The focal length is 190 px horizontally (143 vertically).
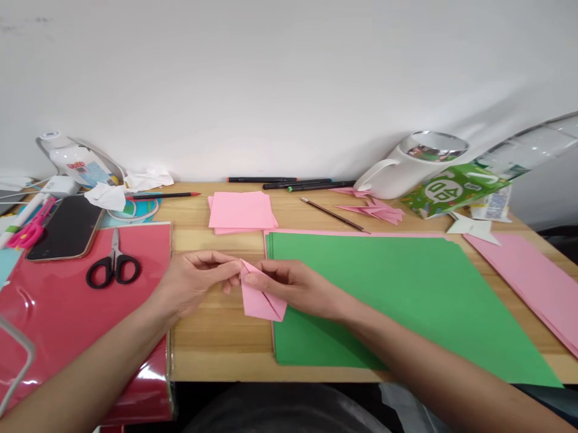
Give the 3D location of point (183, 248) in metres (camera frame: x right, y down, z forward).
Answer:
(-0.166, 0.068, 0.272)

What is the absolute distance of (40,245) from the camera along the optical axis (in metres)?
0.187

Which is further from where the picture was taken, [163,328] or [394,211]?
[394,211]

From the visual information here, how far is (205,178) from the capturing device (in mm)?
383

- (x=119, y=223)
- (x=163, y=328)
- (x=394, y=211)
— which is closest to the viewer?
(x=163, y=328)

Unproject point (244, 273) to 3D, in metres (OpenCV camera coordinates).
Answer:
(-0.051, 0.086, 0.211)

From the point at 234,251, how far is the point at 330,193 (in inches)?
9.98

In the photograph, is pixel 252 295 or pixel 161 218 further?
pixel 161 218

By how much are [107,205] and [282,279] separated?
1.052ft

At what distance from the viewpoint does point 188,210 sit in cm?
32.5

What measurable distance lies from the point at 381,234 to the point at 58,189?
58.5 cm

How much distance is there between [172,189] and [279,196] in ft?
0.726

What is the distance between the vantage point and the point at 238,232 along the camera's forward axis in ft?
1.029

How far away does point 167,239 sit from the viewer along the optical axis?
263 mm

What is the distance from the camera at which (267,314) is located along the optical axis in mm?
211

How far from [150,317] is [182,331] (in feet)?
0.290

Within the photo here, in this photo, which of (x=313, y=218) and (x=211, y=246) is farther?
(x=313, y=218)

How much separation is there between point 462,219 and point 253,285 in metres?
0.421

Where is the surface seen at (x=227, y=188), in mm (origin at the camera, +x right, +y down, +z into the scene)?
(-127, -77, 378)

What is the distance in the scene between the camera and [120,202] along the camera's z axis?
0.882 feet

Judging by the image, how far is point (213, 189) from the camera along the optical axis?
0.370 m

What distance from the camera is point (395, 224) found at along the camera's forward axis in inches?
16.25

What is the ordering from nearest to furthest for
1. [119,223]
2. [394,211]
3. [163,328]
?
[163,328] → [119,223] → [394,211]
